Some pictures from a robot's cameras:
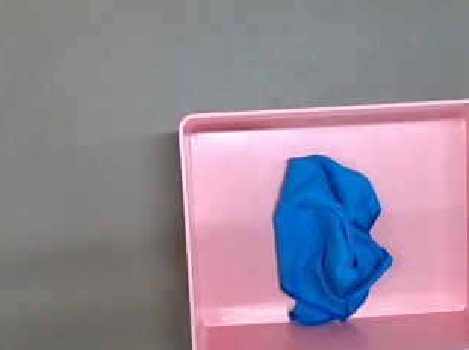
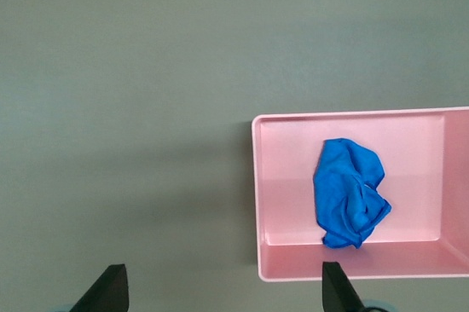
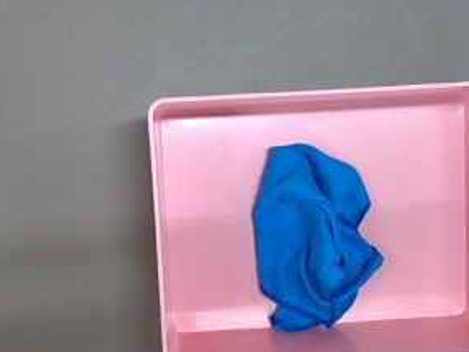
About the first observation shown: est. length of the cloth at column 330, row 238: 174 millimeters
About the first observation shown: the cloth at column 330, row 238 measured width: 98 millimeters
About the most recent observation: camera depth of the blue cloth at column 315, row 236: 595 millimeters
